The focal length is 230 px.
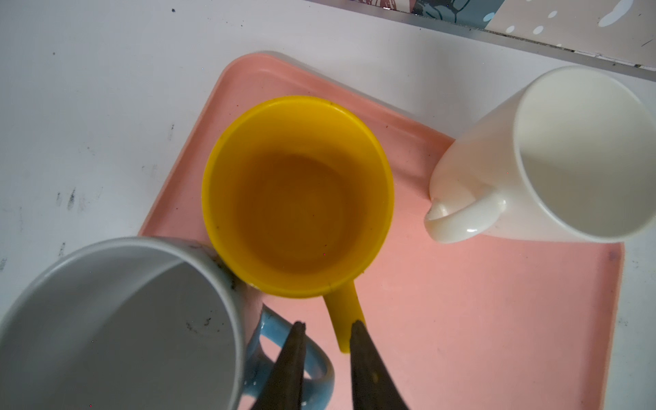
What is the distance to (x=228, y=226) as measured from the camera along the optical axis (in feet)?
0.341

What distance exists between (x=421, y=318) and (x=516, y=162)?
13.7 centimetres

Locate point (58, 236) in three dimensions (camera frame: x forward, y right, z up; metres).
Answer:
(0.177, -0.207, -0.026)

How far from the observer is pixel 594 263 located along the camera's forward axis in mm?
211

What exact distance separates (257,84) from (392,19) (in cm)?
16.8

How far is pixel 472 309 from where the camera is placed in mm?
195

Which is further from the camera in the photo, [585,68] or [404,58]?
[404,58]

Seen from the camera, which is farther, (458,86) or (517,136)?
(458,86)

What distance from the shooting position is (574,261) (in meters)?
0.210

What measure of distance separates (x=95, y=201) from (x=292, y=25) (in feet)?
0.731

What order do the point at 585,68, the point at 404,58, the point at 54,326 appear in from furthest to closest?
the point at 404,58 → the point at 585,68 → the point at 54,326

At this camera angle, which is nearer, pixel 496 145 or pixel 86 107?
pixel 496 145

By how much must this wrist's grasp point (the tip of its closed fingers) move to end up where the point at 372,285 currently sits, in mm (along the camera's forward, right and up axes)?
(96, 39, -15)

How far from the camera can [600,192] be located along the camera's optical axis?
12.9 cm

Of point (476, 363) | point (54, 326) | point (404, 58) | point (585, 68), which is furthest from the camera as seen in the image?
point (404, 58)

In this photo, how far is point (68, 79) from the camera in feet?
0.641

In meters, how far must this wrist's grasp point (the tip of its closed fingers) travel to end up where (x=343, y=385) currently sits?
0.118

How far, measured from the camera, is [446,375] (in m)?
0.185

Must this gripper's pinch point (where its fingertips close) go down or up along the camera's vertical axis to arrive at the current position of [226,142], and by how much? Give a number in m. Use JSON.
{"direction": "up", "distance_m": 0.073}

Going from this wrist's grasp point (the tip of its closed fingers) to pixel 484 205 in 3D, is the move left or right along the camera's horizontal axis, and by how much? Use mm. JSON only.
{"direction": "right", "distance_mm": 79}

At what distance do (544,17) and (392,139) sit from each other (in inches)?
8.84

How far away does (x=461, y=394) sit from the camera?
0.184 metres

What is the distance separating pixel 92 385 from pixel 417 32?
0.331m

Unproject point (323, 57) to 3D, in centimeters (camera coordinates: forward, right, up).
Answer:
(22.0, -0.3, 12.7)

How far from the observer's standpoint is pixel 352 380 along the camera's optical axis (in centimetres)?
9.0

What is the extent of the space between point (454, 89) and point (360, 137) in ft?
0.594

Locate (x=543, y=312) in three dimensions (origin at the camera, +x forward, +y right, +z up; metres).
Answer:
(0.200, 0.188, -0.092)
